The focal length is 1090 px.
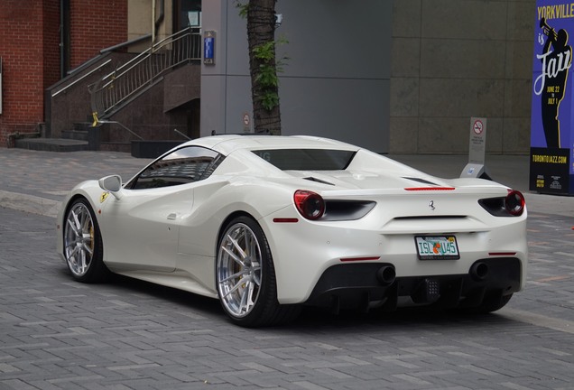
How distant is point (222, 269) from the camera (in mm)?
7391

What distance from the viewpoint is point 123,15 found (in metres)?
29.9

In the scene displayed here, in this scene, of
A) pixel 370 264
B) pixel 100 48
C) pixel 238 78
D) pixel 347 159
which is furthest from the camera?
pixel 100 48

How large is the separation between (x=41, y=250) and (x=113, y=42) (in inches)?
774

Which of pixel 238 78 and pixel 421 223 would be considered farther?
pixel 238 78

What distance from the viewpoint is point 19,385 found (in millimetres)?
5488

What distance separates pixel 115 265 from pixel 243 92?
1535cm

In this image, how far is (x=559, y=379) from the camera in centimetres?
591

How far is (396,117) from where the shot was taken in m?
26.7

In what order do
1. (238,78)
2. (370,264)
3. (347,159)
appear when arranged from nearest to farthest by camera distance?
(370,264)
(347,159)
(238,78)

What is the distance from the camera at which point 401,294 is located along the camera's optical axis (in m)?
7.01

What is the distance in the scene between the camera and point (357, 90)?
2552 cm

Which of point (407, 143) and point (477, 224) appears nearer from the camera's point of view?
point (477, 224)

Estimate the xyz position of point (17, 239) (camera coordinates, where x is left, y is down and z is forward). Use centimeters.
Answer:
(291, 48, 1178)

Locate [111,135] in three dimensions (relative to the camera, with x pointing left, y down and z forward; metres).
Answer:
(4.33, -1.46, 26.88)

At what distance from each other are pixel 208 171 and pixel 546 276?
3328 millimetres

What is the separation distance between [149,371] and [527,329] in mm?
2804

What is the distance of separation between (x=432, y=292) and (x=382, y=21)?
19.2 m

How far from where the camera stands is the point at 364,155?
8.32 meters

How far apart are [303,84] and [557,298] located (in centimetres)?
1669

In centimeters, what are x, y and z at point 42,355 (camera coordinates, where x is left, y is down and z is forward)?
(139, 91, 619)

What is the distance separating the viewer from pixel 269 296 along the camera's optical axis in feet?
22.6

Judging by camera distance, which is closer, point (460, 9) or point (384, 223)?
point (384, 223)
